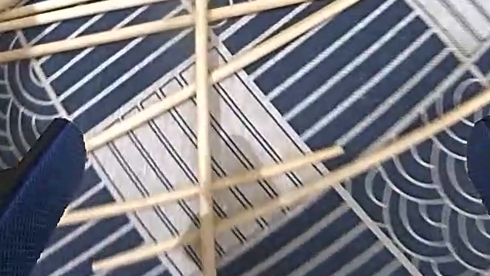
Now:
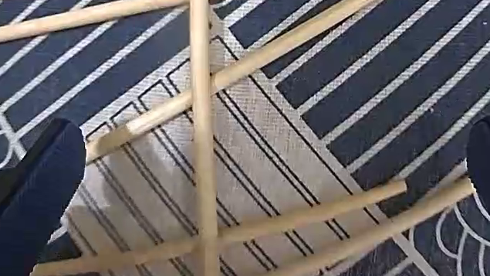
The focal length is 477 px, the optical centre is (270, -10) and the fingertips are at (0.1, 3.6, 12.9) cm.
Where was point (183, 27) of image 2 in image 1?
[191, 41]
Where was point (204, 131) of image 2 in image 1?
[204, 110]
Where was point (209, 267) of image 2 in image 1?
[205, 209]
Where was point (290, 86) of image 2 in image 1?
[262, 80]
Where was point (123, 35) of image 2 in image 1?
[149, 47]
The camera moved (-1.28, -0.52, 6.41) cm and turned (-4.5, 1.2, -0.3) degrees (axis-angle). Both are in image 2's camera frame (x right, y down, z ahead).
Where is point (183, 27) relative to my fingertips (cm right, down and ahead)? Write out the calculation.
Match in image 1: (191, 41)
Lens distortion: small
With the camera's turn undone = (191, 41) rotated by (4.5, -1.2, 0.3) degrees = (181, 3)
Shift in y = 3 - 27 = -24 px
Pixels from centre = 3 - (-10) = 13 px
Depth = (focal length * move down - pixels from centre * move ahead) / shift = (477 * (-0.52) - 13 * 6.41) / (-24) = (-248.04 - 83.33) / (-24) = -331.37 / (-24) = 13.8 cm
Right of the camera = (x - centre x) * depth / focal length = (183 - 270) * 13.8 / 477 = -2.5 cm
Down from the camera = (y - centre y) * depth / focal length = (27 - (-10)) * 13.8 / 477 = 1.1 cm
Offset = (right, down, depth) - fingertips = (-2.5, 1.1, 13.8) - (0.1, 3.6, 12.9) = (-2.6, -2.5, 0.9) cm
If I closed now, would that point be between the fingertips? no
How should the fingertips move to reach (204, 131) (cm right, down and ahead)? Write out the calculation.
Match in image 1: (204, 110)
Lens distortion: small
With the camera's turn undone = (204, 110) rotated by (4.5, -1.2, 0.3) degrees = (194, 71)
Shift in y = 71 - 131 = -60 px
Pixels from centre = 71 - (-10) = 81 px
Depth = (focal length * move down - pixels from centre * move ahead) / shift = (477 * (-0.52) - 81 * 6.41) / (-60) = (-248.04 - 519.21) / (-60) = -767.25 / (-60) = 12.8 cm
Right of the camera = (x - centre x) * depth / focal length = (204 - 270) * 12.8 / 477 = -1.8 cm
Down from the camera = (y - centre y) * depth / focal length = (131 - (-10)) * 12.8 / 477 = 3.8 cm
Offset = (right, down, depth) - fingertips = (-1.8, 3.8, 12.8) - (0.1, 3.6, 12.9) = (-1.9, 0.2, -0.1) cm
If I closed now, would that point be between the fingertips? yes
